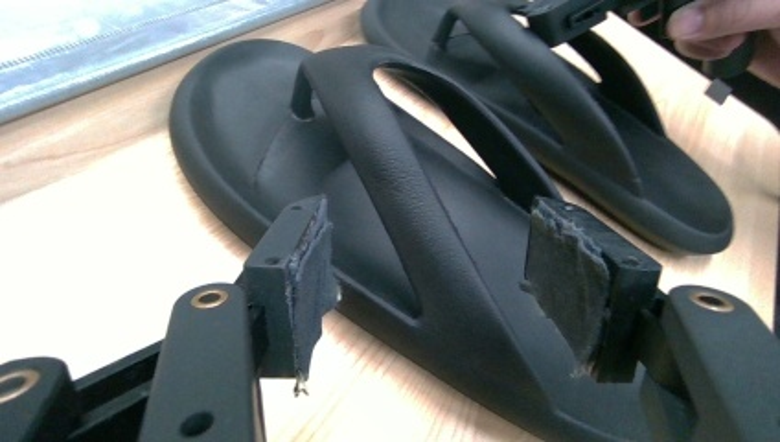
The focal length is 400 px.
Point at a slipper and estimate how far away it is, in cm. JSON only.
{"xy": [291, 133], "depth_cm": 19.9}
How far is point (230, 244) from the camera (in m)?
0.176
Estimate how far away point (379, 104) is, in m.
0.159
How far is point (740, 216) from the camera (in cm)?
30.9
